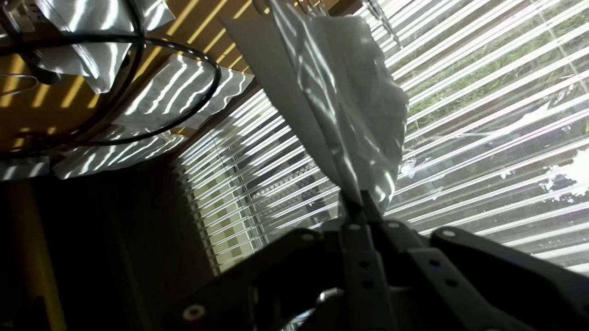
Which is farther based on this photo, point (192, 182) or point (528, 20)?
point (192, 182)

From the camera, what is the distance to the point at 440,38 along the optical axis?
0.429 metres

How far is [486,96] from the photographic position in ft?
1.357

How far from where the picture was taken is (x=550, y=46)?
372 millimetres

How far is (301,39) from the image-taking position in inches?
6.06

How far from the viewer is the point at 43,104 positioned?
0.420 metres

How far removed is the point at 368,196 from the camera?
146mm

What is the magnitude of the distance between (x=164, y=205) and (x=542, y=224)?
742 millimetres

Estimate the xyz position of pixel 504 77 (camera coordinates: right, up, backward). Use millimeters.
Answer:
(245, 107, -401)

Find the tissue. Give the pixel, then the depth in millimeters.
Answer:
(355, 91), 164 millimeters

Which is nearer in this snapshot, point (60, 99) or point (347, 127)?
point (347, 127)

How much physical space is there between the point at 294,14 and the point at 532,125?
0.364m

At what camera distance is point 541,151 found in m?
0.393

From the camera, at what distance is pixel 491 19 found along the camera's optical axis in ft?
1.302

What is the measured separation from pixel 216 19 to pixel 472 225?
1.363ft

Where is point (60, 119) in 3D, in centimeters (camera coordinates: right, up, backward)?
(-32.4, 6.6, -46.4)

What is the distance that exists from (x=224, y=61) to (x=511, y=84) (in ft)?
1.220

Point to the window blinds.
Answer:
[483, 138]

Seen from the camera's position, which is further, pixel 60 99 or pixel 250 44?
pixel 60 99
